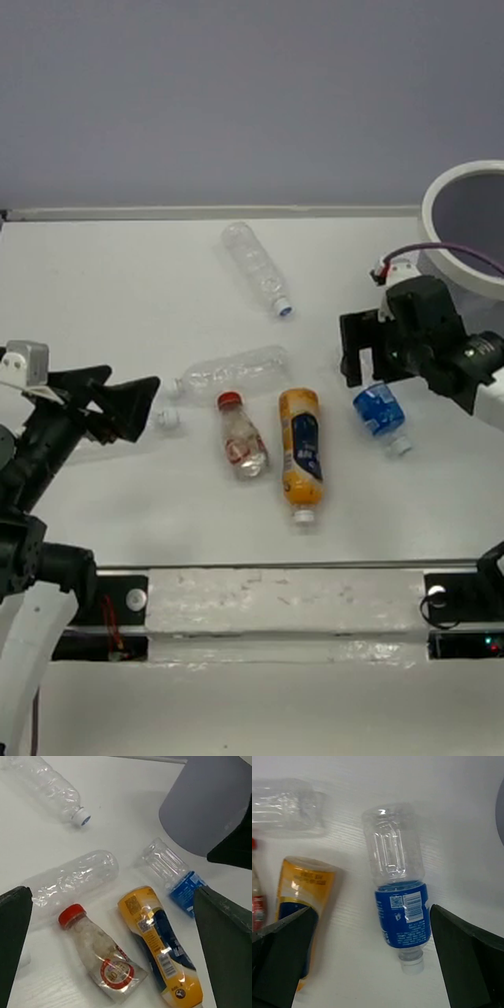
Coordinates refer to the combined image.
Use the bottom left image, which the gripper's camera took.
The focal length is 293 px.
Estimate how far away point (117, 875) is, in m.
0.50
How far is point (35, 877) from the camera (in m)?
0.43
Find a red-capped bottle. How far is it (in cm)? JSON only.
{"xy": [99, 952], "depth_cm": 40.3}
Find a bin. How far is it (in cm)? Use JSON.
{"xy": [211, 799], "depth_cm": 59.2}
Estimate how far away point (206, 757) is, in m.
0.57
